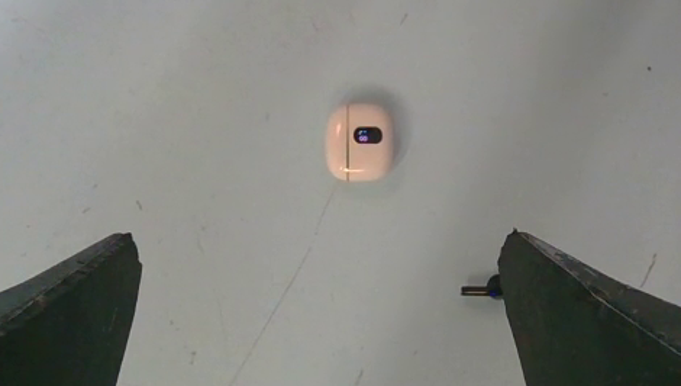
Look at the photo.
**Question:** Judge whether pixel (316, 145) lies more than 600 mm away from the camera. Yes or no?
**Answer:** no

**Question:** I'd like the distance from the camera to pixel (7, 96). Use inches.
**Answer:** around 18.0 in

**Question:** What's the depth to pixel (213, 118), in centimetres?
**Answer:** around 44.4 cm

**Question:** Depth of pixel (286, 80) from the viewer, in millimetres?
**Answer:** around 452 mm

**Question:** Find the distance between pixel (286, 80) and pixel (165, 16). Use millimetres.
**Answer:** around 112 mm

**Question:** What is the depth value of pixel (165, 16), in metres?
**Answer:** around 0.473 m

